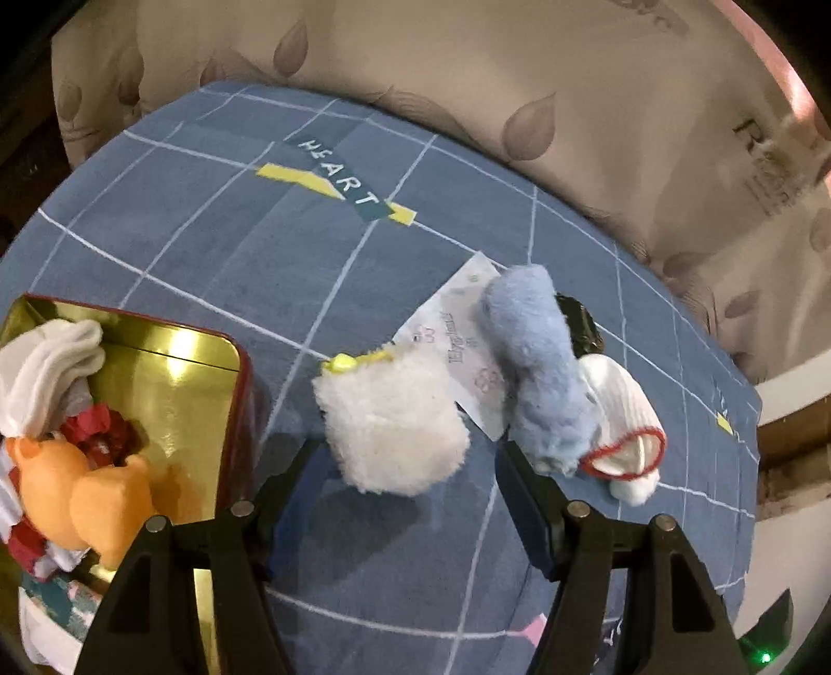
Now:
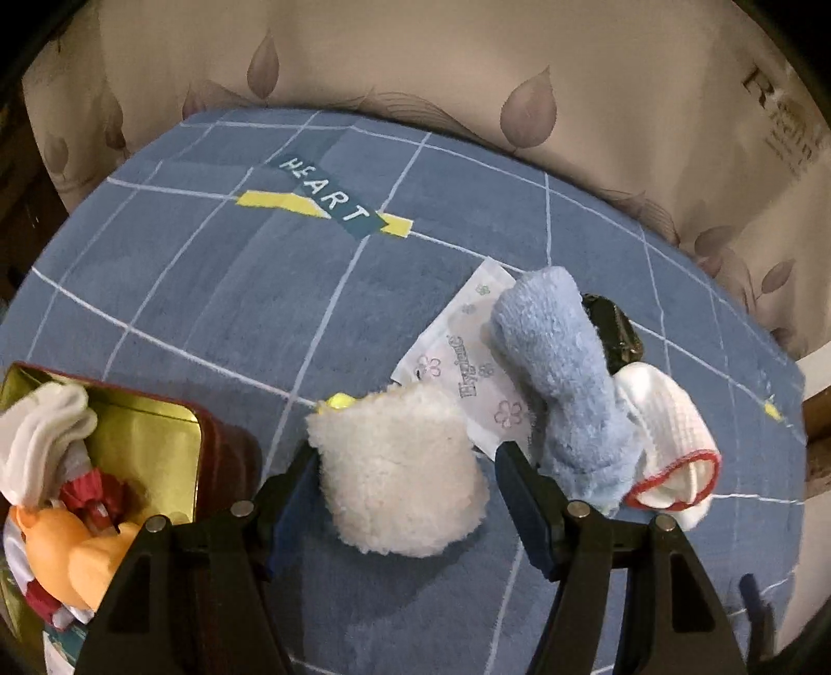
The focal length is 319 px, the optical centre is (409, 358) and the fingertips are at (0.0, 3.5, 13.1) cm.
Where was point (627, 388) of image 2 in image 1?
[586, 373]
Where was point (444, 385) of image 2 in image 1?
[436, 350]
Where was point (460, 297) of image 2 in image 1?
[453, 282]
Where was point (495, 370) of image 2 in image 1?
[479, 344]
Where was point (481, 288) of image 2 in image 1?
[471, 276]
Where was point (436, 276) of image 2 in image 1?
[433, 262]
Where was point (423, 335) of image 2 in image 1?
[420, 308]
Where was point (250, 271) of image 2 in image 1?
[267, 237]
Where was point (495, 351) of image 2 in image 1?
[479, 328]
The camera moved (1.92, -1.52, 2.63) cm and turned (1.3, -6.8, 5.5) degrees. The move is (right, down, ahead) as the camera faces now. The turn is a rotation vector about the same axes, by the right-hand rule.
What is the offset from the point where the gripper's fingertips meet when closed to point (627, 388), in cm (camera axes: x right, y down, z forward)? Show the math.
Same point in image 1: (586, 373)
Lens distortion: too large to triangulate
Estimated depth ≈ 14.3 cm
Right of the camera ≈ 11.8 cm
Down from the camera ≈ 1.6 cm
From the fingertips = (right, down, depth) − fingertips = (11.8, 1.6, 14.3) − (0.0, 3.5, 13.1) = (11.8, -1.9, 1.2) cm
Between the fingers? no
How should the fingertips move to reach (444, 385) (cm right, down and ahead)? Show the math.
Same point in image 1: (436, 350)
Lens distortion: small
Without the rotation = (436, 350) rotated by (-1.3, 6.8, -5.5) degrees = (474, 353)
Disparity in y = 353 − 385 = -32 px
Pixels from centre = 353 − 358 = -5 px
Depth = (focal length × move down − pixels from centre × move ahead) / disparity = (319 × (-1.52) − (-5) × 2.63) / (-32) = (-484.88 − (-13.15)) / (-32) = -471.73 / (-32) = 14.7 cm
Right of the camera = (x − centre x) × depth / focal length = (444 − 409) × 14.7 / 319 = 1.6 cm
Down from the camera = (y − centre y) × depth / focal length = (385 − 358) × 14.7 / 319 = 1.2 cm
From the fingertips = (right, down, depth) − fingertips = (1.6, 1.2, 14.7) − (0.0, 3.5, 13.1) = (1.6, -2.3, 1.6) cm
Between the fingers? no
